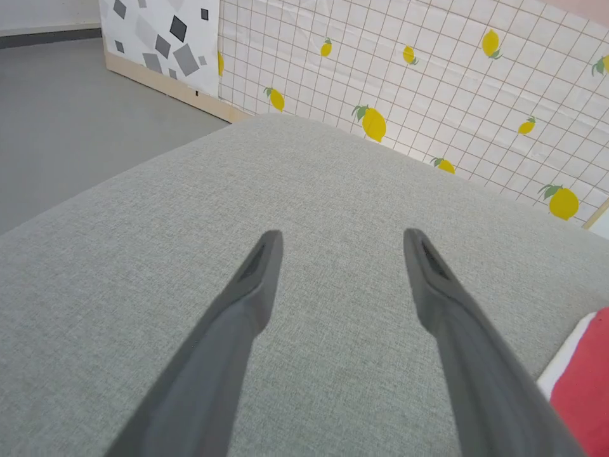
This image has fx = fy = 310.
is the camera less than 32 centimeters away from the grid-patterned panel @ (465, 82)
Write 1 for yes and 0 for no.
0
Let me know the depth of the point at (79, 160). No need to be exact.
around 86 centimeters
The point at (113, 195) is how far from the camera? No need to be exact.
around 28 centimeters
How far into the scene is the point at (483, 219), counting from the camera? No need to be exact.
around 33 centimeters
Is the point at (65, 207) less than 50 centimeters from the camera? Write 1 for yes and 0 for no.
1
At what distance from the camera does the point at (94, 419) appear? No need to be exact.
around 16 centimeters
